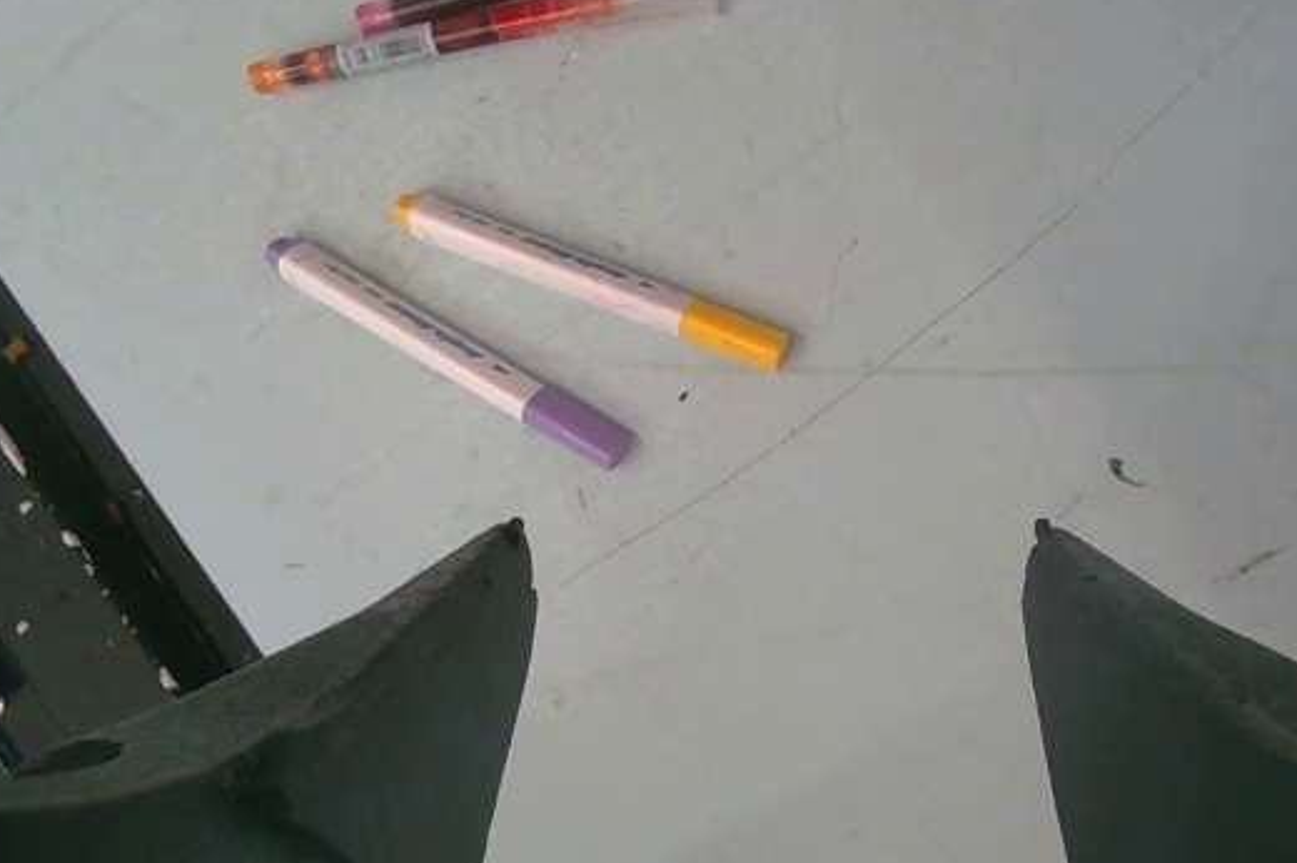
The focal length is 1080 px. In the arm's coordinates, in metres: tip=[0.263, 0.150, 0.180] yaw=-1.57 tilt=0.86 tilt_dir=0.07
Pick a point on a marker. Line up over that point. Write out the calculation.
Marker: at (318, 275)
Where the gripper would land: (824, 460)
Error right in the image: about -0.150 m
Error up in the image: about 0.054 m
Image right, in the arm's axes = (cos(yaw), sin(yaw)) = (cos(-1.57), sin(-1.57)) = (0.001, -1.000)
Image up, in the arm's axes = (-sin(yaw), cos(yaw)) = (1.000, 0.001)
Move = error right * image right + error up * image up = -0.150 * (0.001, -1.000) + 0.054 * (1.000, 0.001) = (0.054, 0.150) m
Target = tip + move = (0.263, 0.150) + (0.054, 0.150) = (0.317, 0.300) m
Length of the move = sqrt(0.054^2 + 0.150^2) = 0.159 m
Lined up to begin with (within 0.02 m)? 0.159 >= 0.02, so no
